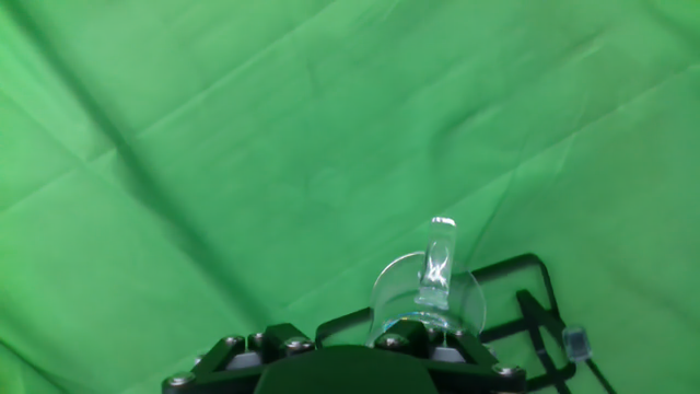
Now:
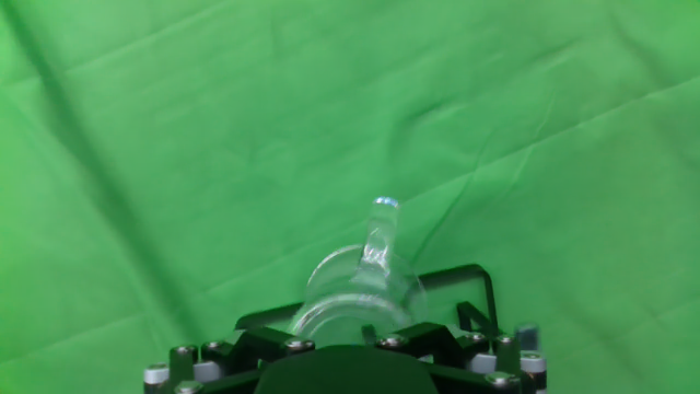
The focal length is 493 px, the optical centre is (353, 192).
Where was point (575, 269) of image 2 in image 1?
[630, 246]
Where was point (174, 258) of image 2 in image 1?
[253, 283]
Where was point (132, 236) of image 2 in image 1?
[215, 269]
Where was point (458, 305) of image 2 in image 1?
[517, 293]
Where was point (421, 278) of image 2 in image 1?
[475, 273]
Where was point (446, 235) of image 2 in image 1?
[497, 231]
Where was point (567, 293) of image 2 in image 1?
[624, 269]
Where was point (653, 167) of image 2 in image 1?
out of view
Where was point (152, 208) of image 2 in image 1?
[228, 243]
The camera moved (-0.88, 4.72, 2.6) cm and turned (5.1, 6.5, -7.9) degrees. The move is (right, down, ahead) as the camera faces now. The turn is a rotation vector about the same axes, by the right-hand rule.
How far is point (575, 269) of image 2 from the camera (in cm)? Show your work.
Same point in image 1: (630, 246)
Lens distortion: small
Without the rotation = (630, 246) rotated by (-5.1, -6.5, 7.9) degrees = (552, 319)
Disparity in y = 319 − 269 = 50 px
Pixels from centre = 319 − 192 = 127 px
Depth = (focal length × move down − pixels from centre × move ahead) / disparity = (493 × 4.72 − 127 × 2.6) / 50 = (2326.96 − 330.2) / 50 = 1996.76 / 50 = 39.9 cm
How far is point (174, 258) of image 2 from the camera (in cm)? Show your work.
Same point in image 1: (253, 283)
Lens distortion: small
Without the rotation = (253, 283) rotated by (-5.1, -6.5, 7.9) degrees = (175, 313)
Disparity in y = 313 − 258 = 55 px
Pixels from centre = 313 − 192 = 121 px
Depth = (focal length × move down − pixels from centre × move ahead) / disparity = (493 × 4.72 − 121 × 2.6) / 55 = (2326.96 − 314.6) / 55 = 2012.36 / 55 = 36.6 cm
